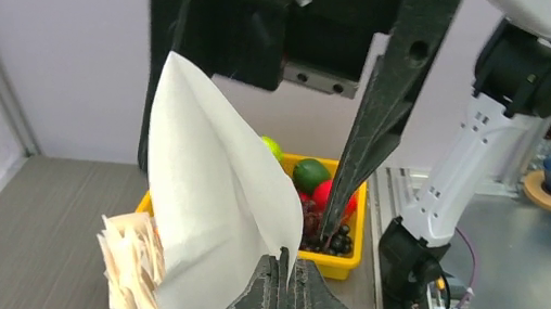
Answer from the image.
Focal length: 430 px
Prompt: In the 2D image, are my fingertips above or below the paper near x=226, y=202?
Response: The fingertips appear below the paper near x=226, y=202 in the 2D image.

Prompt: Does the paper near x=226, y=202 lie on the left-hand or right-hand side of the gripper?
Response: In the photo, the paper near x=226, y=202 is found to the left of the gripper.

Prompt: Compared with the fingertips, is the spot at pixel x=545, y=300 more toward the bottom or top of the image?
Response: The spot at pixel x=545, y=300 is closer to the bottom edge than the fingertips.

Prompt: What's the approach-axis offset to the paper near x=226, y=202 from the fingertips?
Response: Projected onto the approach axis, the distance from the fingertips to the paper near x=226, y=202 comes to 2.5 cm.

